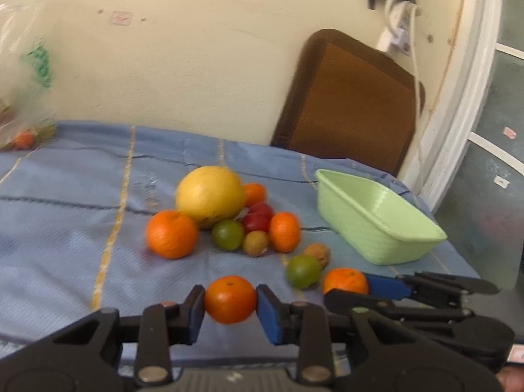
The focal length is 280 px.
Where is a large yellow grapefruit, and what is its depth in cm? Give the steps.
Location: (212, 194)
Opposite edges: (197, 168), (220, 220)
Size in the image = sqrt((220 - 197)^2 + (220 - 168)^2) = 57 px
Physical size ≈ 5.1 cm
Depth = focal length * physical size / size in the image = 280 * 5.1 / 57 = 25.1 cm
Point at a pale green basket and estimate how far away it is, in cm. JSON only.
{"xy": [389, 231], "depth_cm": 25.8}
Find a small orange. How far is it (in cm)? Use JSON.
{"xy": [350, 279], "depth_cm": 20.5}
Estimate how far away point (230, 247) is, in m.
0.244
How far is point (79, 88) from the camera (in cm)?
38.1
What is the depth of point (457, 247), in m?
0.529
